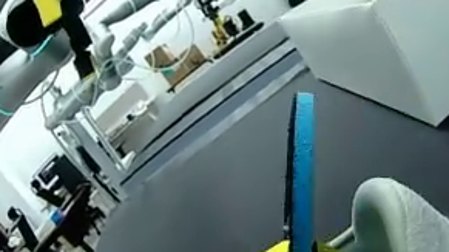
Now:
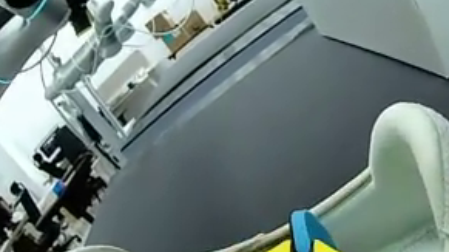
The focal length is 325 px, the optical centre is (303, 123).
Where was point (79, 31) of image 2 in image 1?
[83, 76]
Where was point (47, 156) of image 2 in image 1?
[45, 184]
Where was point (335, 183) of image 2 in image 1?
[328, 227]
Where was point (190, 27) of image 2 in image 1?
[190, 60]
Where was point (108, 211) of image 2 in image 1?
[108, 244]
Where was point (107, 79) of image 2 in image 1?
[106, 110]
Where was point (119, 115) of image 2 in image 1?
[118, 146]
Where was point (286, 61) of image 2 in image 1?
[283, 103]
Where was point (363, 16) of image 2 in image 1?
[356, 65]
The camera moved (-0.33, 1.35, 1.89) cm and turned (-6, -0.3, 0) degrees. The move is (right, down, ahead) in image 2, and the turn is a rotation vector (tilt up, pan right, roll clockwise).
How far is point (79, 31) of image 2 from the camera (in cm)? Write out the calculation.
Match in image 1: (83, 76)
Lens distortion: too large to triangulate
Depth by eye ≈ 28.1 cm
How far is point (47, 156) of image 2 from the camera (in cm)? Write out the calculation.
Match in image 1: (45, 184)
Lens distortion: too large to triangulate
Depth by eye ≈ 390.3 cm
